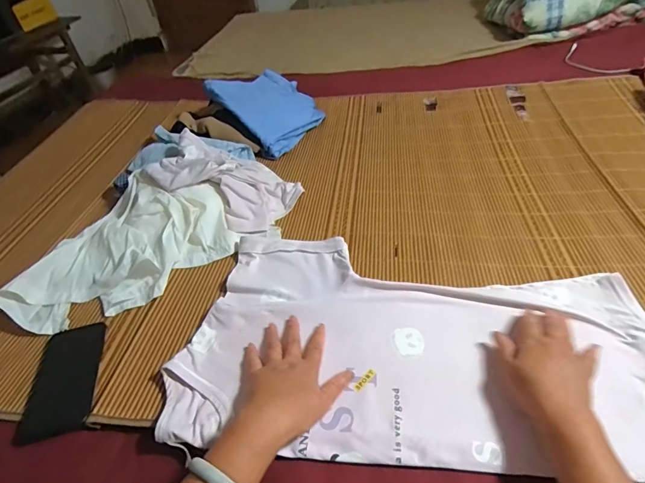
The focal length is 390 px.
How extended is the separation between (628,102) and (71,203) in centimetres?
133.3

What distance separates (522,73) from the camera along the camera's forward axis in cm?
119.0

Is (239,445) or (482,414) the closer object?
(239,445)

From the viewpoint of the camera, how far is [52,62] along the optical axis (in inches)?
80.07

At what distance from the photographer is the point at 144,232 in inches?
27.02

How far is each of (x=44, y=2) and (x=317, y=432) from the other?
236.8 cm

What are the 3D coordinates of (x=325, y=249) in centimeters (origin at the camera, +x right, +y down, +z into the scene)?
(0.6, 1.4, 65.9)

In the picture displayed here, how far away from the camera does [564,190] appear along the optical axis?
0.758 meters

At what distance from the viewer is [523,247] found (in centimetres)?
65.0

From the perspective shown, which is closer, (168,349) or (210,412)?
(210,412)

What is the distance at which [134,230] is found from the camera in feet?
2.255

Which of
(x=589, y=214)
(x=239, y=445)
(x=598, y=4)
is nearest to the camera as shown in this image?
(x=239, y=445)

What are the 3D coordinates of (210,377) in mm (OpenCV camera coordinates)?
(-145, 176, 504)

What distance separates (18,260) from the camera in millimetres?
743

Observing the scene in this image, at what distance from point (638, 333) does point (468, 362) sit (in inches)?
8.93

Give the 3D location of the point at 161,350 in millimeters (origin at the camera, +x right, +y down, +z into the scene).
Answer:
(-231, 157, 559)

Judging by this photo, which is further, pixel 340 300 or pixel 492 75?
pixel 492 75

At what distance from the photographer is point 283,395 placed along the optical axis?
1.391 ft

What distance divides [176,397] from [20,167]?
798mm

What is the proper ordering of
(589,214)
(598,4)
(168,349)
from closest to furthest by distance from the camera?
(168,349) → (589,214) → (598,4)

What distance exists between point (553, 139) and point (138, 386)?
3.135 ft

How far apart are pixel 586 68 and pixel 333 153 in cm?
84.7

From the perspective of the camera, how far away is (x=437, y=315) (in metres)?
0.551
